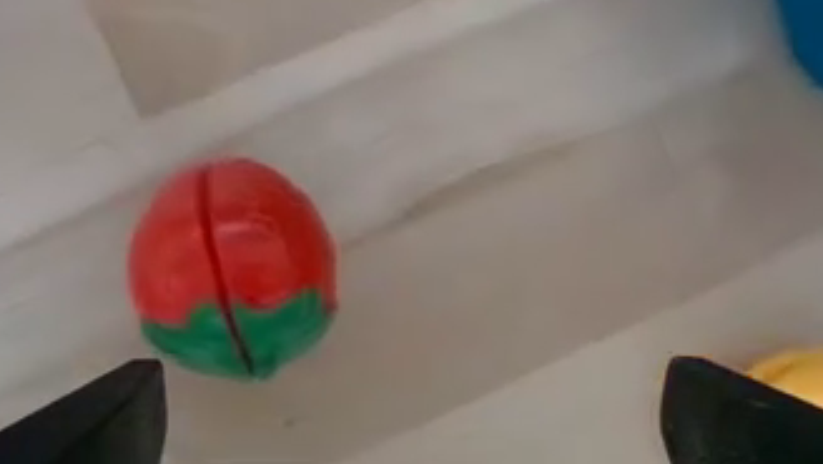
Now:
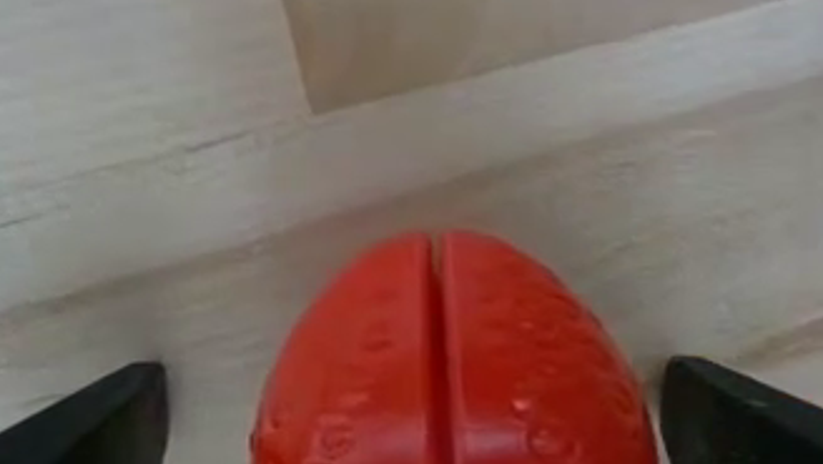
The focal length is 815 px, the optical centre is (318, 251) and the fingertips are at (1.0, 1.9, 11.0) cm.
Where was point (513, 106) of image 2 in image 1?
[245, 99]
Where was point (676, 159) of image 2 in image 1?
[336, 112]
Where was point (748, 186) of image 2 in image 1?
[378, 120]
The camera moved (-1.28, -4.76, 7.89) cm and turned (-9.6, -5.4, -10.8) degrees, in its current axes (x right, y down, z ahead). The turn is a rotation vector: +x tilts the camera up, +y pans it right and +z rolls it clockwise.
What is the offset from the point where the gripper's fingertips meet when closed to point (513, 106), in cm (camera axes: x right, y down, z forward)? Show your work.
Same point in image 1: (245, 99)
Lens distortion: small
Corrected for the turn = (245, 99) rotated by (9.6, 5.4, 10.8) degrees = (364, -51)
Shift in y = -51 − 106 = -157 px
Pixels from centre = -51 − 251 = -302 px
Depth = (focal length × move down − pixels from centre × move ahead) ÷ shift = (815 × (-4.76) − (-302) × 7.89) ÷ (-157) = (-3879.4 − (-2382.78)) ÷ (-157) = -1496.62 ÷ (-157) = 9.5 cm
Right of the camera = (x − centre x) × depth ÷ focal length = (513 − 318) × 9.5 ÷ 815 = 2.3 cm
Down from the camera = (y − centre y) × depth ÷ focal length = (106 − 251) × 9.5 ÷ 815 = -1.7 cm
From the fingertips = (right, down, depth) − fingertips = (2.3, -1.7, 9.5) − (1.0, 1.9, 11.0) = (1.3, -3.6, -1.5) cm
Between the fingers? no
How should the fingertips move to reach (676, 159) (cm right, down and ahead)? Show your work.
Same point in image 1: (336, 112)
Lens distortion: small
Corrected for the turn = (336, 112) rotated by (9.6, 5.4, 10.8) degrees = (456, -21)
Shift in x = 456 − 676 = -220 px
Pixels from centre = 456 − 318 = 138 px
Depth = (focal length × move right − pixels from centre × move ahead) ÷ shift = (815 × (-1.28) − 138 × 7.89) ÷ (-220) = (-1043.2 − 1088.82) ÷ (-220) = -2132.02 ÷ (-220) = 9.7 cm
Right of the camera = (x − centre x) × depth ÷ focal length = (676 − 318) × 9.7 ÷ 815 = 4.3 cm
Down from the camera = (y − centre y) × depth ÷ focal length = (159 − 251) × 9.7 ÷ 815 = -1.1 cm
From the fingertips = (right, down, depth) − fingertips = (4.3, -1.1, 9.7) − (1.0, 1.9, 11.0) = (3.3, -3.0, -1.3) cm
Between the fingers? no
